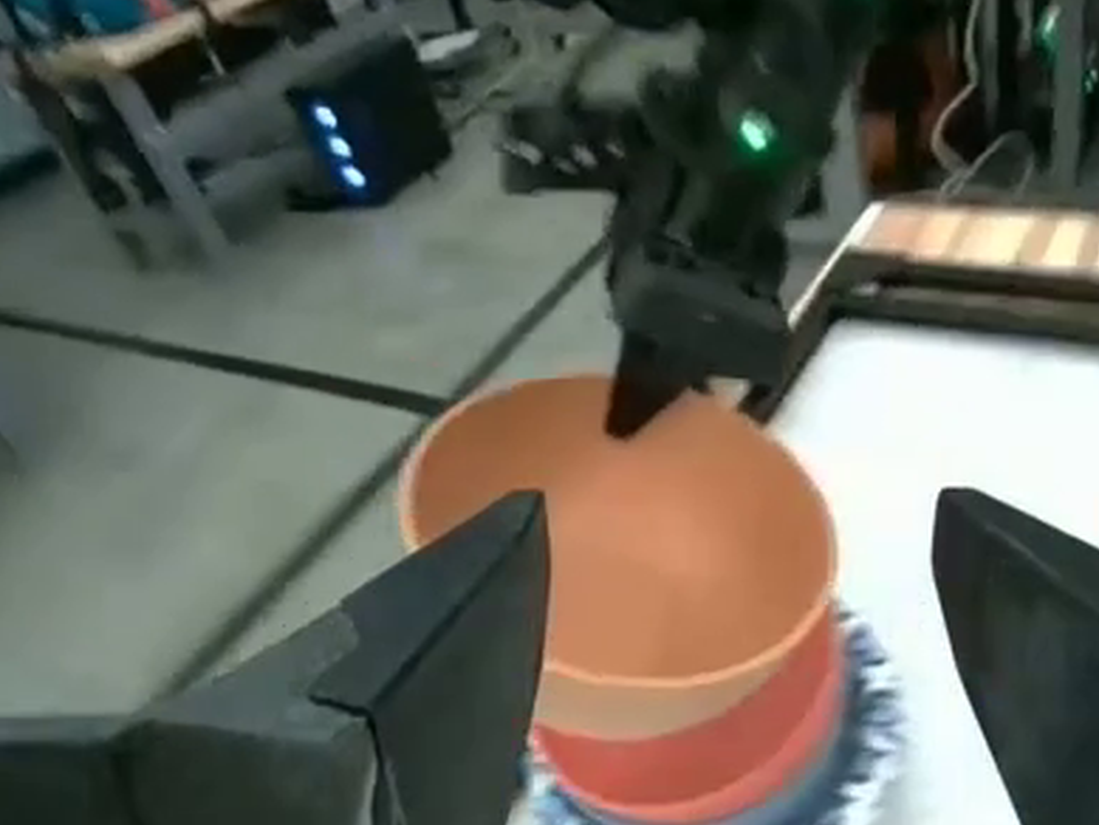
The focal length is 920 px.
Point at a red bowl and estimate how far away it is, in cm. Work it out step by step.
Location: (687, 778)
Edge pixels: (572, 796), (843, 691)
Size in the image = sqrt((843 - 572)**2 + (796 - 691)**2) = 291 px
Real size ~ 13.0 cm
Distance from the camera = focal length * real size / size in the image = 920 * 13.0 / 291 = 41.1 cm
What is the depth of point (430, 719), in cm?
6.8
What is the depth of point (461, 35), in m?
4.175
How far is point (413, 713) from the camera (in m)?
0.064
